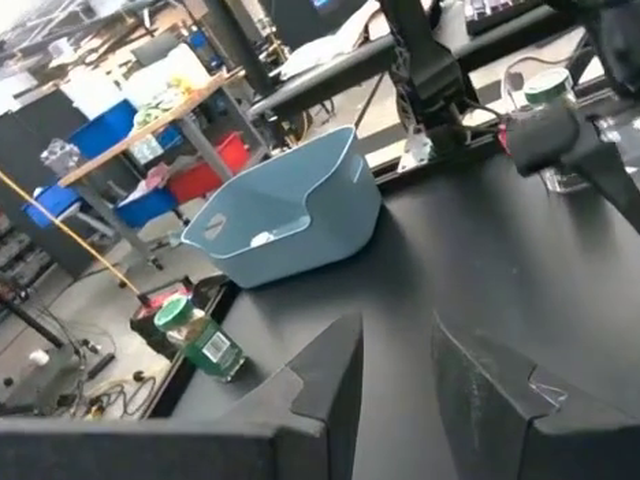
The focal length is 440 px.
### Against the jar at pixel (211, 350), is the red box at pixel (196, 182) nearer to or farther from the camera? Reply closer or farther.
farther

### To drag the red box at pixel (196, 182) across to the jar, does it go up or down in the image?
down

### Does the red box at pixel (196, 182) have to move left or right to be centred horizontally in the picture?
right

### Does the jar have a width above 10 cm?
no

